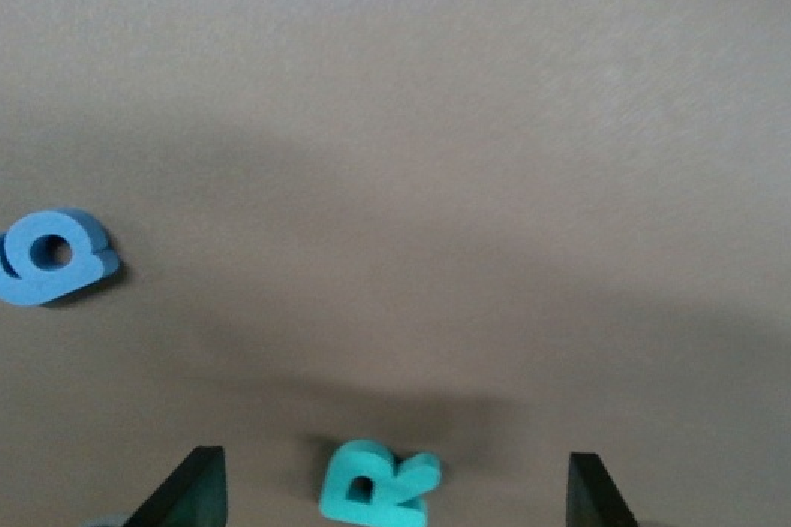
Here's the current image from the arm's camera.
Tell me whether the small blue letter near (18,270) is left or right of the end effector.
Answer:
Left, judging by the image.
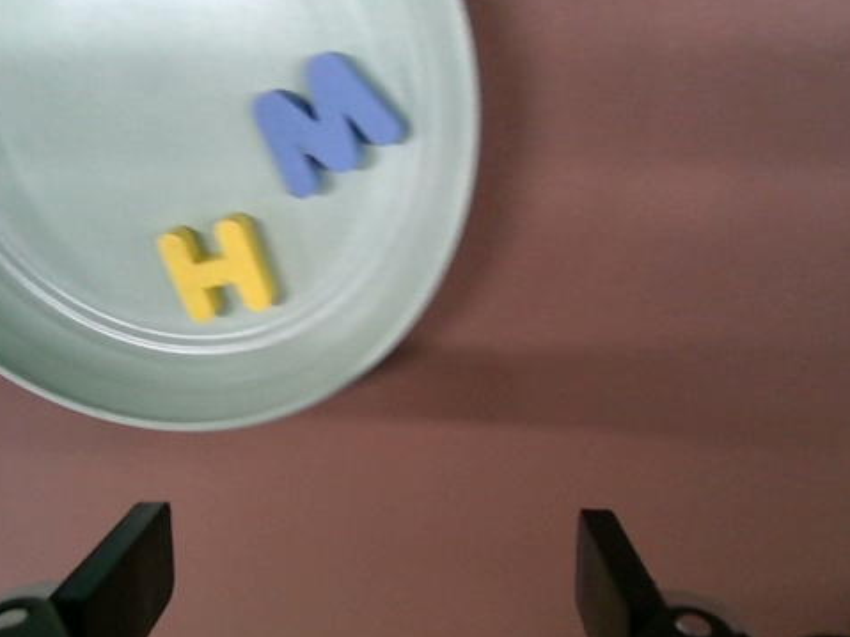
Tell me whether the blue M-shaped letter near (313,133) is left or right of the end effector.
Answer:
Left, judging by the image.
